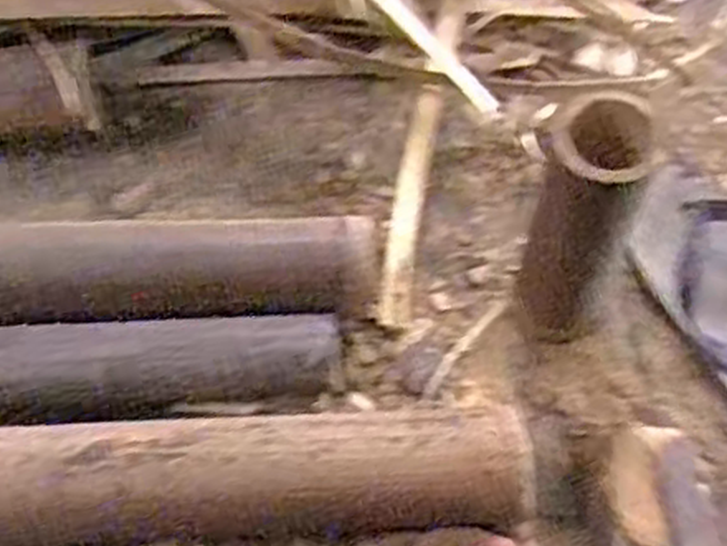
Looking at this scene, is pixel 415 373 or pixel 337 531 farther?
pixel 415 373

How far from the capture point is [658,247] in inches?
28.45

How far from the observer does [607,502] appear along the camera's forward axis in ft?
2.043

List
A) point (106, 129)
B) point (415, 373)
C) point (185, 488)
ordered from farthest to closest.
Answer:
point (106, 129), point (415, 373), point (185, 488)

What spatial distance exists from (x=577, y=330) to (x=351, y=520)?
0.223 metres

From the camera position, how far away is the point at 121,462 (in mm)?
602

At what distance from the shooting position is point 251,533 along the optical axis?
2.066ft

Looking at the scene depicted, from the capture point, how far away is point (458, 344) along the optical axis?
713mm

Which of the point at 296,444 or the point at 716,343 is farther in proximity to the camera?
the point at 716,343

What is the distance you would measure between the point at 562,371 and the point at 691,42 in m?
0.382

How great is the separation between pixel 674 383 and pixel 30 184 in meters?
0.551

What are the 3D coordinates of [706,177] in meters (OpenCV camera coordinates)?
(0.296, -0.082, 0.805)

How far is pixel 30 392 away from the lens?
2.350 ft

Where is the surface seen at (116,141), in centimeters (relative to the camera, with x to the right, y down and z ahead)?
(-20.7, -11.0, 78.3)

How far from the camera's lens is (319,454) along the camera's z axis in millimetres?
609

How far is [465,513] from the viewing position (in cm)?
62.1

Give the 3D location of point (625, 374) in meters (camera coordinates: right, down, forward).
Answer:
(0.201, 0.078, 0.709)

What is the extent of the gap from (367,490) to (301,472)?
0.047 meters

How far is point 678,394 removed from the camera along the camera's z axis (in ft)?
2.294

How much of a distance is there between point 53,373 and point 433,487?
31.1cm

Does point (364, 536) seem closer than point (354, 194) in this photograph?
Yes

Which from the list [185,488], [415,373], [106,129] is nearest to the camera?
[185,488]

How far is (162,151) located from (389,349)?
0.863 ft
